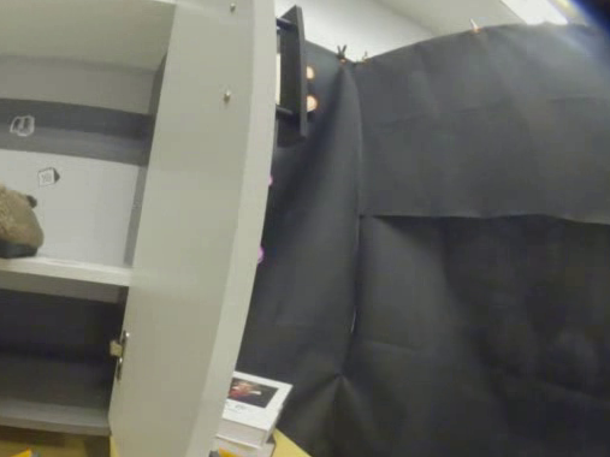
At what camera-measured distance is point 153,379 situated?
23.6cm

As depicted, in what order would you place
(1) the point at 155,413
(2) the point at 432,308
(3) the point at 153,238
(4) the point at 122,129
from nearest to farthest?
1. (1) the point at 155,413
2. (3) the point at 153,238
3. (4) the point at 122,129
4. (2) the point at 432,308

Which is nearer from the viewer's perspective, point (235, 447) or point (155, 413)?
point (155, 413)

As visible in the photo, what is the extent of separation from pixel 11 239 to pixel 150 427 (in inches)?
9.76

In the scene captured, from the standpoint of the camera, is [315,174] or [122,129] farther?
[315,174]

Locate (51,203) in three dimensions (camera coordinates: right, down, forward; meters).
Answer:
(-0.423, -0.065, 0.556)

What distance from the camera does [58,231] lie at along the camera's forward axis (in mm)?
559

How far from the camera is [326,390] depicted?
1133mm

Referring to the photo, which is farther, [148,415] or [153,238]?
[153,238]

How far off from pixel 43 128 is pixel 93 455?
2.059ft

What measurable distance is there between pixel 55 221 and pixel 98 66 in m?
0.366

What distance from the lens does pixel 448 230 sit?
1.016 metres

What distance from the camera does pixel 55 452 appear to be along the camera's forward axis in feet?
1.167

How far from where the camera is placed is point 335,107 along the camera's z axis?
1.203 meters

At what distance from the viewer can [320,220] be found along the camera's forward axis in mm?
1133

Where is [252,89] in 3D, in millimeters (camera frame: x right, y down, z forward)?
(-21, -85, 198)

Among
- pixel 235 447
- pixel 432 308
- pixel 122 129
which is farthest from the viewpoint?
pixel 432 308

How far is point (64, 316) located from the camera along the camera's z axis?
20.68 inches

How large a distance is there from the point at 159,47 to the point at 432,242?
836 mm

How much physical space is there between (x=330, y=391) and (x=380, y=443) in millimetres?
259

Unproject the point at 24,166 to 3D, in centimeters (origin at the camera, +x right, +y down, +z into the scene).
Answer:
(-46.4, -14.9, 53.5)

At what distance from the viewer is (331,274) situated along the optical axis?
114.3 cm

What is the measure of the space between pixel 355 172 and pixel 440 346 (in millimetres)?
613
